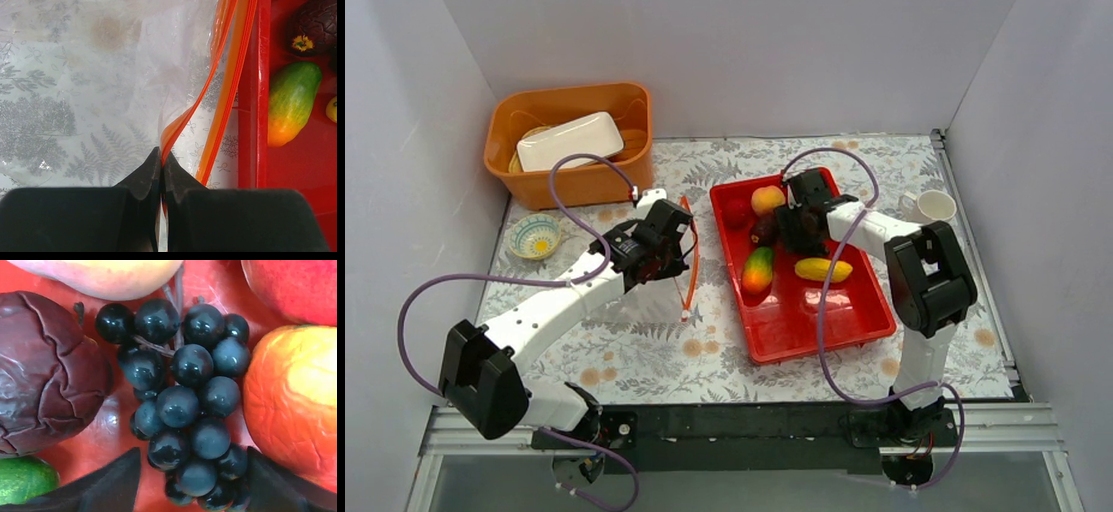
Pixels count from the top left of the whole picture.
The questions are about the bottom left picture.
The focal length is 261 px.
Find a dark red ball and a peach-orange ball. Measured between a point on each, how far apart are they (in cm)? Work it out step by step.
Dark red ball: at (36, 371), depth ≈ 8.6 cm
Peach-orange ball: at (320, 410), depth ≈ 8.6 cm
Difference in the image plane ≈ 9.6 cm
Depth difference = 8.6 - 8.6 = 0.0 cm
Total distance = √(difference in the image plane² + depth difference²) = √(9.6² + 0.0²) = 9.6 cm
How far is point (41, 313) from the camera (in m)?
0.087
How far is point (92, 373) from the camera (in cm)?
10.3
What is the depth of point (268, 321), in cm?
14.1
